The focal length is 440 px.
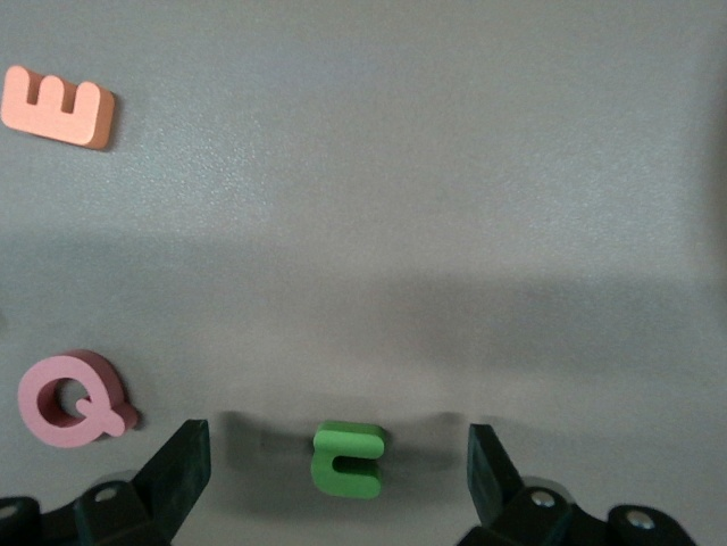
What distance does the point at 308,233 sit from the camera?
0.15 meters

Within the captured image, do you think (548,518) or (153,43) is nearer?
(548,518)

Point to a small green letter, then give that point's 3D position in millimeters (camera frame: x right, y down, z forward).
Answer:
(349, 457), at (-6, 64, 156)

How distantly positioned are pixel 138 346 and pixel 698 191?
0.648ft

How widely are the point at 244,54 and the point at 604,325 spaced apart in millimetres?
151

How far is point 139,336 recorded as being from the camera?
0.506 feet

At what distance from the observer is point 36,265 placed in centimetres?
15.3

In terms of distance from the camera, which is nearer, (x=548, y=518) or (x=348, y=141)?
(x=548, y=518)

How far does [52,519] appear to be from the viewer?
0.341 ft

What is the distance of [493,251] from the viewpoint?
148 millimetres

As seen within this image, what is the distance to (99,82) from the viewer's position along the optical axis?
147 mm

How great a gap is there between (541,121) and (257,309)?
114mm

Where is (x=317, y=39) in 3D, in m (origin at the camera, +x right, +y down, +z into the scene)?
(-0.016, -0.078, 0.143)

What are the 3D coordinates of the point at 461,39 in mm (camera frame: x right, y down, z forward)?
(31, -77, 142)

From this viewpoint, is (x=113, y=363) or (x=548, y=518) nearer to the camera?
(x=548, y=518)

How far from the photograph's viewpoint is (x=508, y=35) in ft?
0.46

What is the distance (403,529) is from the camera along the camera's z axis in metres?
0.16

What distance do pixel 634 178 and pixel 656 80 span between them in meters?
0.03
